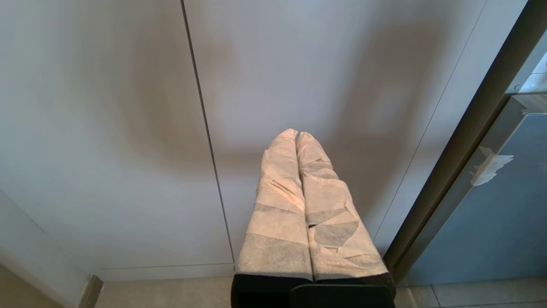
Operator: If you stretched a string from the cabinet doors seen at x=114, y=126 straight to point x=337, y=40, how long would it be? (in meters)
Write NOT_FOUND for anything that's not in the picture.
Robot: Just about 0.423 metres.
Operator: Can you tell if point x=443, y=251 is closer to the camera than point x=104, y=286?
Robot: Yes.
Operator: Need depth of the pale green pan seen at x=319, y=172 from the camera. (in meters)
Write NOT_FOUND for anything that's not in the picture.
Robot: NOT_FOUND
